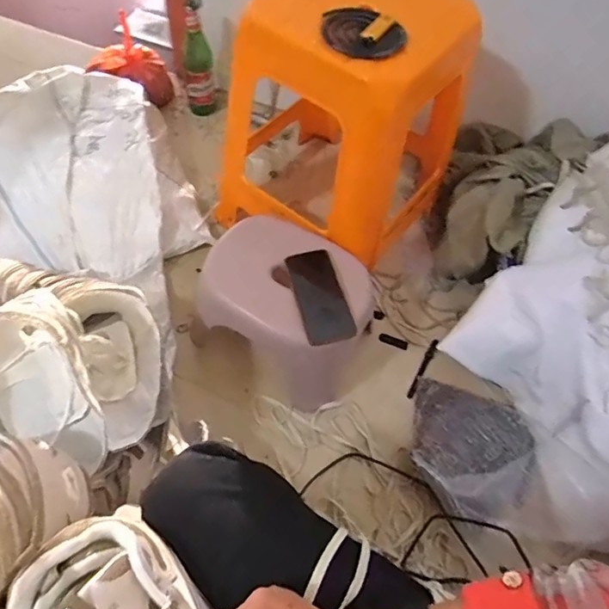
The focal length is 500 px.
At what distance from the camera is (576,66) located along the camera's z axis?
1.122m

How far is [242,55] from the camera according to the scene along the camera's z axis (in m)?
0.753

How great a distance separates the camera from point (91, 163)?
1027 mm

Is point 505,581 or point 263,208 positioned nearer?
point 505,581

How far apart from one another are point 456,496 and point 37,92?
1.161 meters

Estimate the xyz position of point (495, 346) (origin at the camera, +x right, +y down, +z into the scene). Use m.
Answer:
(0.319, 0.067, 0.851)

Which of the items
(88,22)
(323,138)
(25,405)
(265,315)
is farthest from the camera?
(88,22)

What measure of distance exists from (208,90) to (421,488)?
1.006m

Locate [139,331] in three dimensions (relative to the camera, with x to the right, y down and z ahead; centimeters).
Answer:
(-25.3, 4.0, 76.4)

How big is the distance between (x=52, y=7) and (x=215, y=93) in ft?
3.338

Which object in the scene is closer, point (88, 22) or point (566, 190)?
point (566, 190)

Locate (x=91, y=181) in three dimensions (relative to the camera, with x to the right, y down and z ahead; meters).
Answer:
(-0.441, -0.255, 0.999)

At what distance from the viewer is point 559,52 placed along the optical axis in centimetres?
111.5

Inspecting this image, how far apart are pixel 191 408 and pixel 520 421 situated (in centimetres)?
57.9

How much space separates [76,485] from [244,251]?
1.353 feet

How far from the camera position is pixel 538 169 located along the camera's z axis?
1.014 m

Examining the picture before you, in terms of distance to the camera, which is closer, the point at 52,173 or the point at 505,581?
the point at 505,581

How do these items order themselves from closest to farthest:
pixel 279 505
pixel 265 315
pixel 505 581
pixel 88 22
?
1. pixel 505 581
2. pixel 279 505
3. pixel 265 315
4. pixel 88 22

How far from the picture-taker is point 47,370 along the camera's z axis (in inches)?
26.91

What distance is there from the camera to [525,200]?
1031 millimetres

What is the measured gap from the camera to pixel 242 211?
3.301 feet

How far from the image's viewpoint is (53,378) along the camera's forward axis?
2.234ft

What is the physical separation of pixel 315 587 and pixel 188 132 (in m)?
1.114
